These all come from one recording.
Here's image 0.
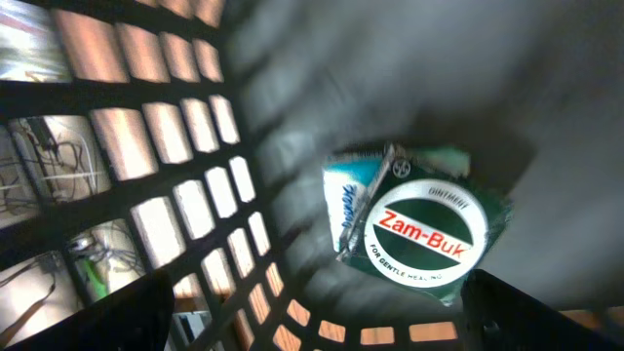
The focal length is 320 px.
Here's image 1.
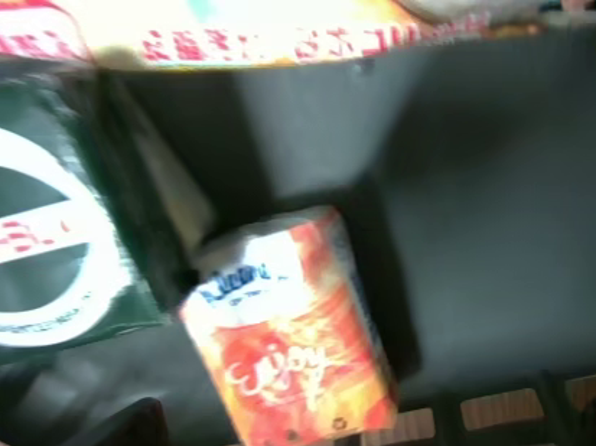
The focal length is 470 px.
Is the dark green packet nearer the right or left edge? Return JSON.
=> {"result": "left"}
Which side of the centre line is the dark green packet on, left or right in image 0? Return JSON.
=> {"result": "right"}
